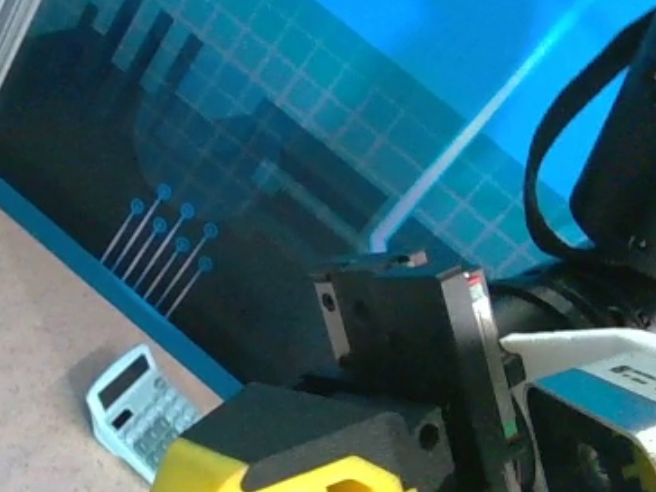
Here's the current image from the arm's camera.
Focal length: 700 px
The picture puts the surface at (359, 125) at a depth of 75 cm.
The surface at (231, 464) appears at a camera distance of 15 cm.
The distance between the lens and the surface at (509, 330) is 20 cm.
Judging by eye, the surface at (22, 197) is 88 cm from the camera.
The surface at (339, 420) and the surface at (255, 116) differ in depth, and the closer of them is the surface at (339, 420).
